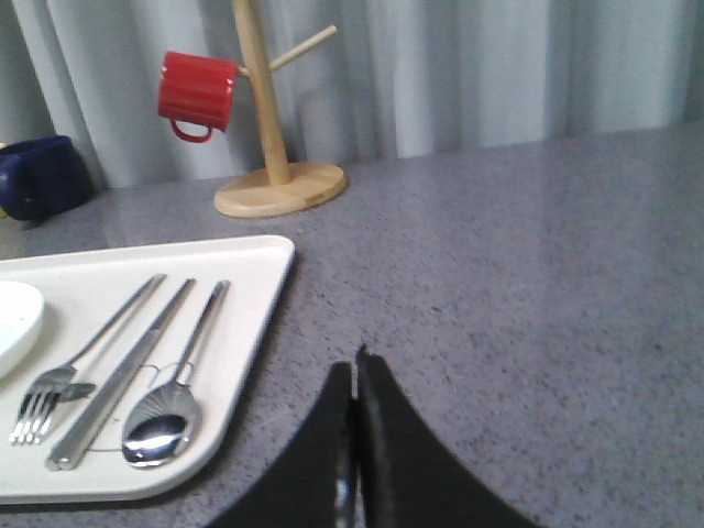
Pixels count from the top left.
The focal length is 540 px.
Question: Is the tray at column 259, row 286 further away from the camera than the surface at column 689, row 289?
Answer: yes

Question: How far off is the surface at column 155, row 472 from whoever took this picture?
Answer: I'd say 10.0in.

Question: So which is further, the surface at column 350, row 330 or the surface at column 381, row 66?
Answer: The surface at column 381, row 66, it's more distant.

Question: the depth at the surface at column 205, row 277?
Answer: It's about 17.4in away.

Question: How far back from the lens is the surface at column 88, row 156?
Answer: About 27.8in from the camera.

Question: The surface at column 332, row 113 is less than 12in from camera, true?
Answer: no

